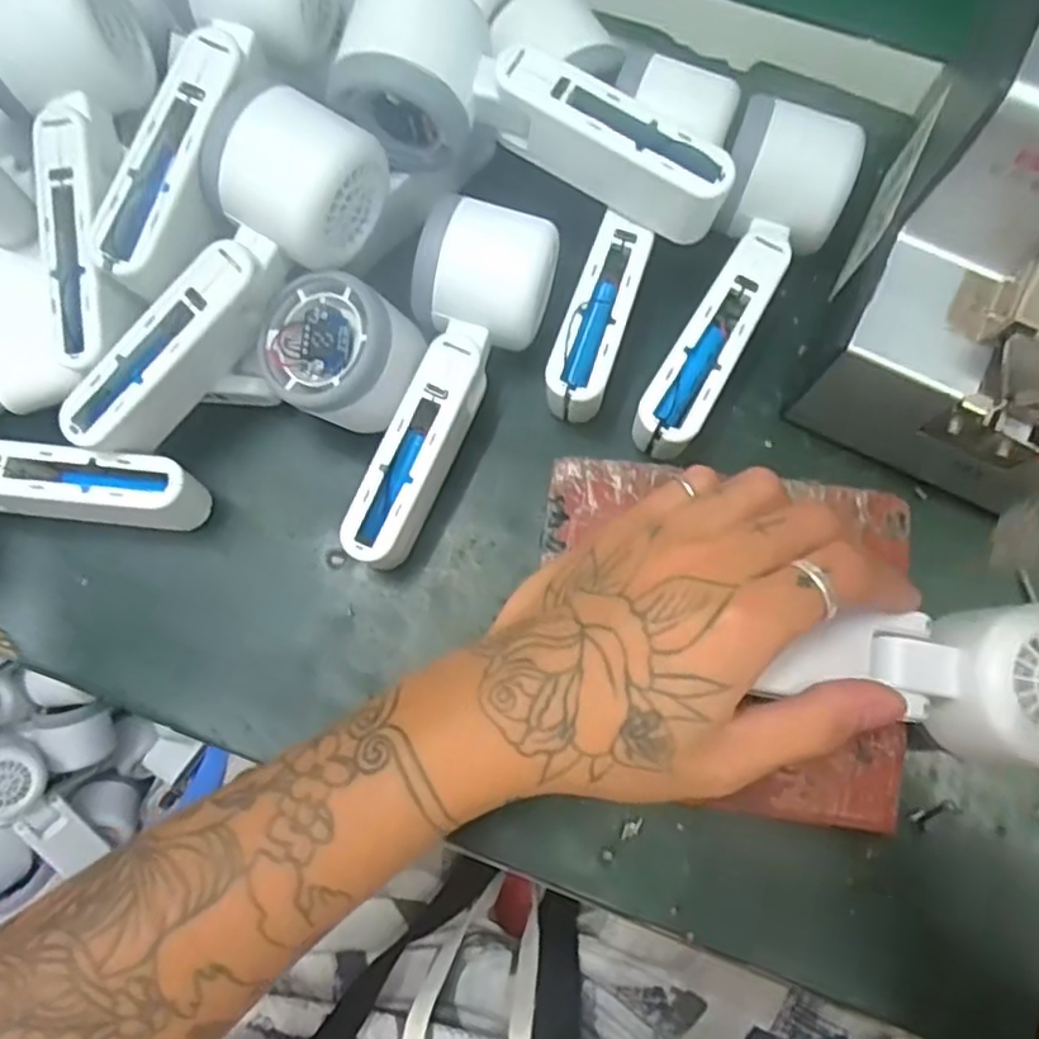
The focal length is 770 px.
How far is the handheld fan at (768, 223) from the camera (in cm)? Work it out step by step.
Edges: (798, 103), (670, 459)
Actual size ≈ 16.9 cm
Apparent size = √((798 − 670)² + (459 − 103)²) = 378 px
Distance = focal length × actual size ÷ apparent size = 770 × 16.9 ÷ 378 = 34.4 cm
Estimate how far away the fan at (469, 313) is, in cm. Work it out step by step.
Edges: (492, 203), (392, 569)
Actual size ≈ 16.6 cm
Apparent size = √((492 − 392)² + (569 − 203)²) = 379 px
Distance = focal length × actual size ÷ apparent size = 770 × 16.6 ÷ 379 = 33.7 cm
